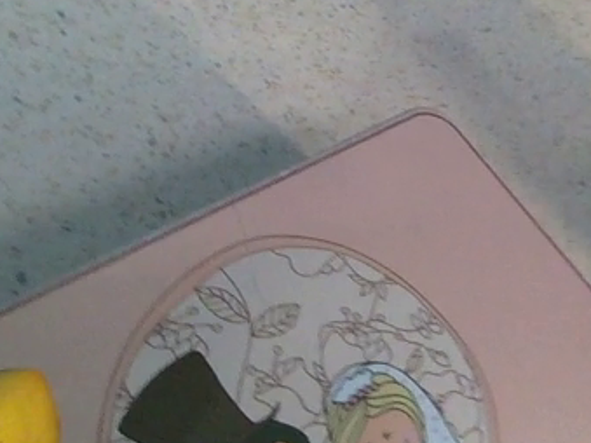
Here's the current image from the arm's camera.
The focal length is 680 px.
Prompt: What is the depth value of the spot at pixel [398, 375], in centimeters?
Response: 21.2 cm

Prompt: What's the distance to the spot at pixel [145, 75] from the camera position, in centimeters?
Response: 34.5 cm

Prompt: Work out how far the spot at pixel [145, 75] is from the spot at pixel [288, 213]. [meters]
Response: 0.154 m

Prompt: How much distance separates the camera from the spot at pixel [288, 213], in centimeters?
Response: 22.8 cm

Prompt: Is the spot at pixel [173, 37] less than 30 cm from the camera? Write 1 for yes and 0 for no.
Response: 0

